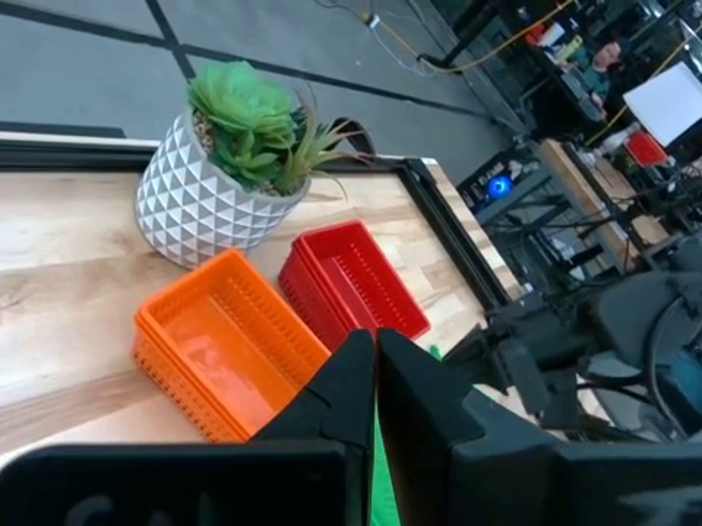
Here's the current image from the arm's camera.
the spot at <0, 386> depth from viewpoint:
30.3 cm
closest between the spot at <492, 309> and the spot at <392, 313>:
the spot at <392, 313>
the spot at <405, 63> camera distance:
423.9 cm
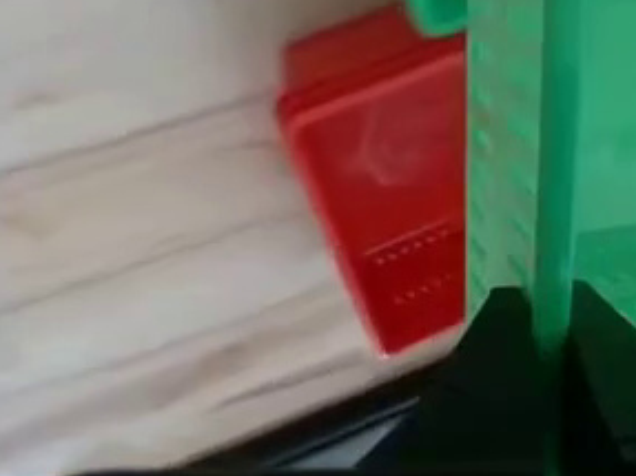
the spot at <342, 368> depth from viewpoint:
48.1 cm
closest between the spot at <89, 295> and the spot at <459, 404>:
the spot at <459, 404>
the spot at <608, 226> camera distance:
21.5 cm
